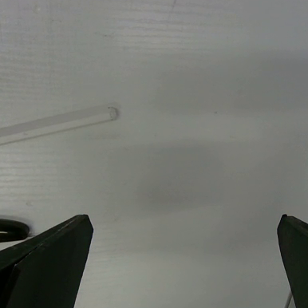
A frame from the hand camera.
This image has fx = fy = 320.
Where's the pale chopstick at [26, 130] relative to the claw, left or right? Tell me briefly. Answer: Easy: left.
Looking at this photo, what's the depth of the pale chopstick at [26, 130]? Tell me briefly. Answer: 17.5 centimeters or so.
